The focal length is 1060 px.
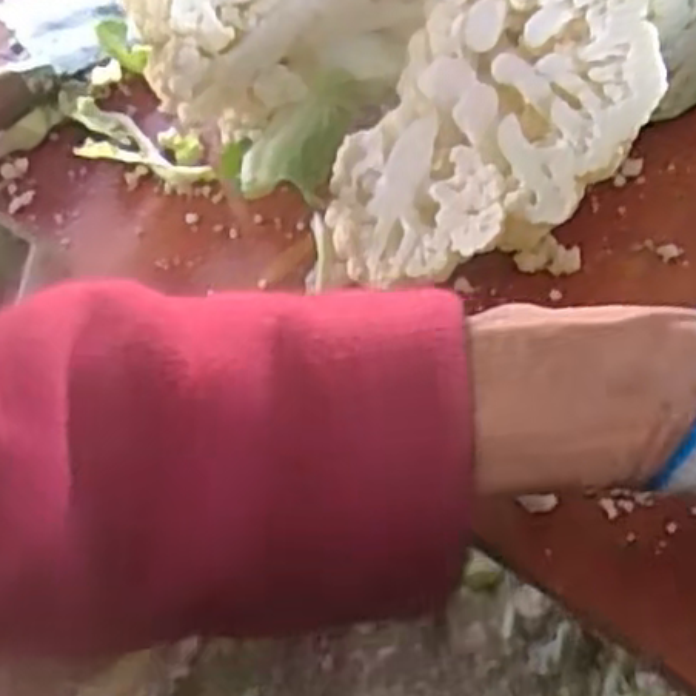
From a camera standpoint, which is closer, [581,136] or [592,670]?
[581,136]

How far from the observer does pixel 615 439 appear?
300 mm

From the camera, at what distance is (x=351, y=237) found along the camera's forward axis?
411mm

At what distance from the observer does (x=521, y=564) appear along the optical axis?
0.36m

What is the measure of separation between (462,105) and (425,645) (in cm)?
42.2

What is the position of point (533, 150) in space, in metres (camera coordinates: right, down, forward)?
(0.069, -0.073, 0.381)

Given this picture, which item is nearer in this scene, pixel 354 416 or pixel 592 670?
pixel 354 416

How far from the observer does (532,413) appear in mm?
298

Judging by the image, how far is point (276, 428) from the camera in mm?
296

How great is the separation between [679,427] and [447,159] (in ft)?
0.49

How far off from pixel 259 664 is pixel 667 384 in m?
0.49

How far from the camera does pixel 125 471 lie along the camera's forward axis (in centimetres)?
29.7

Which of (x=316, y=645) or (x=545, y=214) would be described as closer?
(x=545, y=214)

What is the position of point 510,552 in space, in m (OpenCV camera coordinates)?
(0.054, 0.067, 0.356)

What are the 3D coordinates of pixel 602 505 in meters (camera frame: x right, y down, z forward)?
(0.087, 0.053, 0.362)

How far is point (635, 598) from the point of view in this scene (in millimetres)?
344

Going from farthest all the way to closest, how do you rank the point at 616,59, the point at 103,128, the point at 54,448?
the point at 103,128, the point at 616,59, the point at 54,448

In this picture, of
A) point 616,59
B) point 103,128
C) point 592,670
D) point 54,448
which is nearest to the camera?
point 54,448

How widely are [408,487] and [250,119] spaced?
0.705 ft

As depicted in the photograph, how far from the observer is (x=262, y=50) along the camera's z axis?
449 millimetres

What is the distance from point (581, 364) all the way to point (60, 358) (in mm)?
141

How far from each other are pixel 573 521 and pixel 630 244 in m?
0.12

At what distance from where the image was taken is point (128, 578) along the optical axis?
0.31 m
